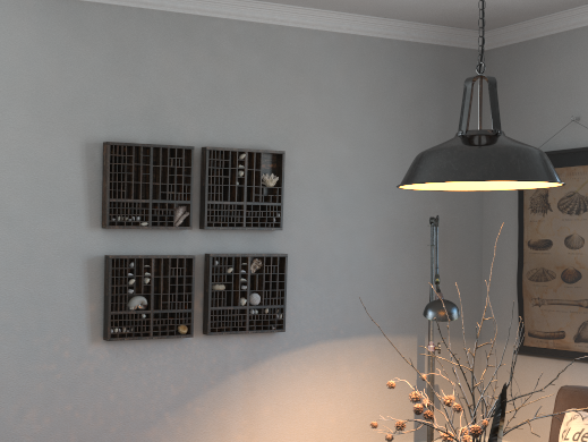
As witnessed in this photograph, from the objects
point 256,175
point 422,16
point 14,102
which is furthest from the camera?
point 422,16

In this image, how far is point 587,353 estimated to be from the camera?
5.45 m

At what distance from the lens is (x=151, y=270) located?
488 centimetres

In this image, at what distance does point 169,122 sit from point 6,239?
1027 mm

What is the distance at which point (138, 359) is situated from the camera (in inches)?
193

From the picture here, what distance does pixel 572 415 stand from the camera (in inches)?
183

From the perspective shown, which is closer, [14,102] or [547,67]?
[14,102]

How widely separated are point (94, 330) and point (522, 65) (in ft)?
9.50

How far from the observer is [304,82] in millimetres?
5481

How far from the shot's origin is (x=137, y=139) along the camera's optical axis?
4.93 meters

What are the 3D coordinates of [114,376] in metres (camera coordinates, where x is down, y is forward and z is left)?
(0.76, 4.83, 0.88)

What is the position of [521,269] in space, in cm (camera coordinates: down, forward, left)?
(28, 584, -128)

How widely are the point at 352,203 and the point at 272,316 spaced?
826 mm

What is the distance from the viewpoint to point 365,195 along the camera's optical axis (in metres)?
5.69

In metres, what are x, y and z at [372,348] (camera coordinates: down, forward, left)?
(0.72, 5.70, -0.44)

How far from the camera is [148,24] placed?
16.3 feet

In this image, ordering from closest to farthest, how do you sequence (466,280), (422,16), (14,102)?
1. (14,102)
2. (422,16)
3. (466,280)

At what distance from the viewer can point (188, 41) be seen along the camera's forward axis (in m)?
5.10

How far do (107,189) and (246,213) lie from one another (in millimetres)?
799

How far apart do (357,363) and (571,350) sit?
1.14m

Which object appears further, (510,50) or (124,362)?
(510,50)

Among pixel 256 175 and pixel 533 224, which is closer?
pixel 256 175

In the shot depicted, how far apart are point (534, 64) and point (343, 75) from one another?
1.10 m
